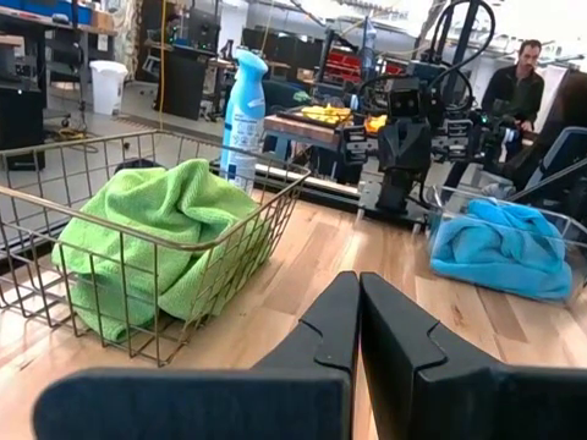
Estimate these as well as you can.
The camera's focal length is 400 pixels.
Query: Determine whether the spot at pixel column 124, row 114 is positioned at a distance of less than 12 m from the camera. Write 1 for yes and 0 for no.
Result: 1
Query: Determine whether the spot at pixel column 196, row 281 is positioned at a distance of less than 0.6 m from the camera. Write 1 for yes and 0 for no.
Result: 1
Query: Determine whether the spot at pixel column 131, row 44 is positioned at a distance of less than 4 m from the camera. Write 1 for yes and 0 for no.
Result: 0
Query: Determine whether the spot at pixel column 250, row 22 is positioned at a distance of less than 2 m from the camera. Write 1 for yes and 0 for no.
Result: 0
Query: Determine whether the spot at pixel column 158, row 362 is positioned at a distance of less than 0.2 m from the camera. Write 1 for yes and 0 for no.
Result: 0
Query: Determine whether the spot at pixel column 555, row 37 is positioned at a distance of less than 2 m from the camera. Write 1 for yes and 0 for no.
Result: 0
